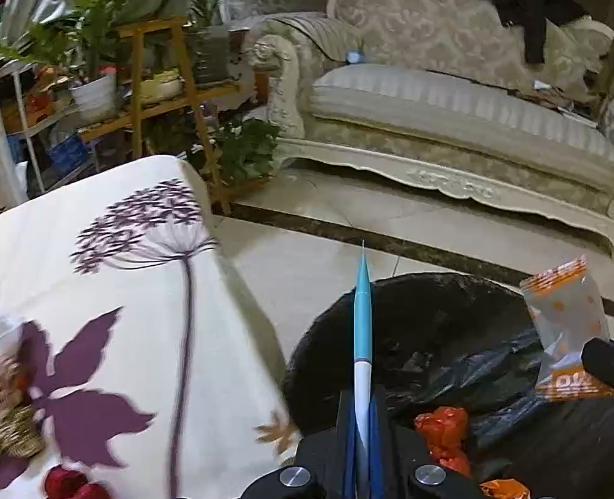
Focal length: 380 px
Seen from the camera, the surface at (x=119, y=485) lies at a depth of 123 millimeters.
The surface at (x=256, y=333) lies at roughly 204 millimeters from the camera.
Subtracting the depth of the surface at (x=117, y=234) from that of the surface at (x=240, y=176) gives 1108 millimeters.
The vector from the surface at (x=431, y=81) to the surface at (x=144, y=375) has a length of 1489 millimeters.
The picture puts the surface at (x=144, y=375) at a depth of 169 millimeters.
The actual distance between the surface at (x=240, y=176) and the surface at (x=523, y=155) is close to 1037 millimeters.
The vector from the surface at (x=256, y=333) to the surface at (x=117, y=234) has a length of 148 millimeters.
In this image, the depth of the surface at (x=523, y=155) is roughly 1193 millimeters.
